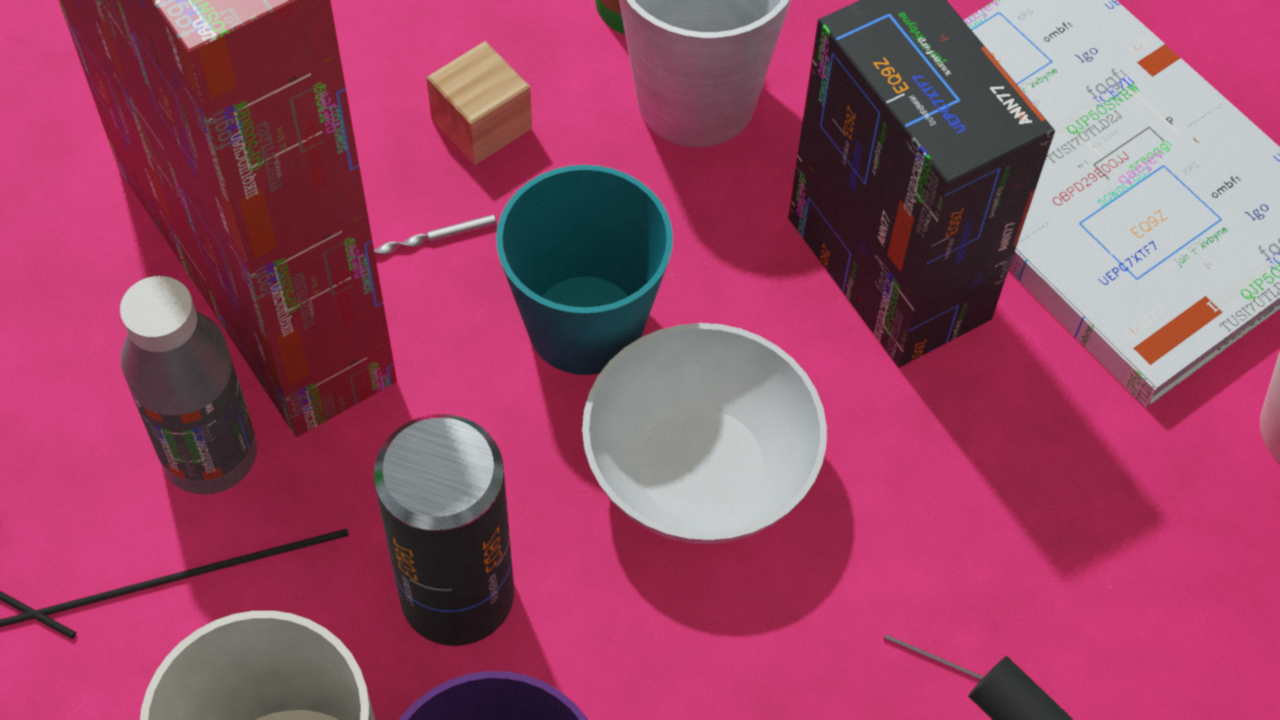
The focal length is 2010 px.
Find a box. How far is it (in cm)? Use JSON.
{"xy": [914, 170], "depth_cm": 88.2}
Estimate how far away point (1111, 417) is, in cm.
98.8
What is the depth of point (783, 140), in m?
1.07
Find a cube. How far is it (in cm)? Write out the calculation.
Location: (480, 102)
Endpoints: (454, 60), (506, 143)
Span in the image = sqrt((506 - 454)^2 + (143 - 60)^2) = 98 px
Real span: about 5.1 cm
Depth = focal length * real span / span in the image = 2010 * 5.1 / 98 = 104.6 cm
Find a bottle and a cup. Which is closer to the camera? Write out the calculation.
Bottle: pixel (185, 388), depth: about 87.4 cm
Cup: pixel (584, 262), depth: about 100.9 cm
Depths: 87.4 < 100.9
Closer to the camera: bottle
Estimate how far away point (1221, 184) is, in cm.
103.4
